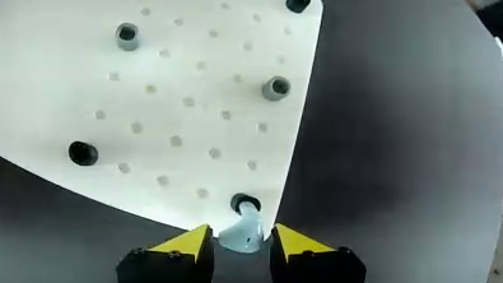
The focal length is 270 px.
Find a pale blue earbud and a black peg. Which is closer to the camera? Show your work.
Pale blue earbud: pixel (241, 236), depth ≈ 10.1 cm
Black peg: pixel (238, 202), depth ≈ 12.6 cm
Depths: 10.1 < 12.6
Answer: pale blue earbud
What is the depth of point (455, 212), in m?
0.195
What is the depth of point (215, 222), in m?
0.126
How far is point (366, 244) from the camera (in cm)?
15.8
